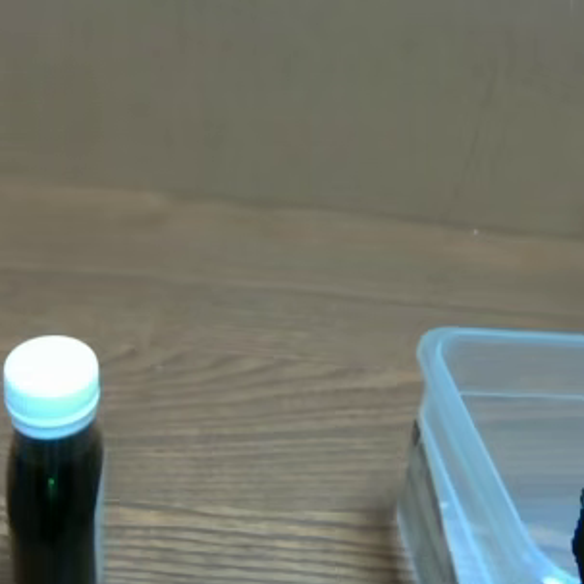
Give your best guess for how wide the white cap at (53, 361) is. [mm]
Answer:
28
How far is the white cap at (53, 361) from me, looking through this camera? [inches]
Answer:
8.0
